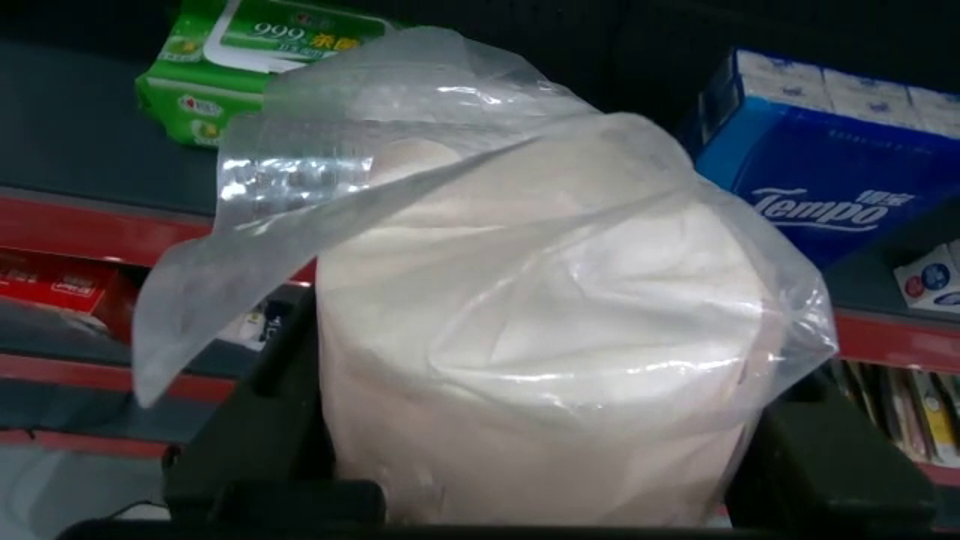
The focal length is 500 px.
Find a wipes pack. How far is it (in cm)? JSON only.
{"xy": [828, 143], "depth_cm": 28.1}
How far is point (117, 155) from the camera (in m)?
0.36
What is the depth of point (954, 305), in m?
0.39
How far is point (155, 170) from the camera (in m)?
0.36
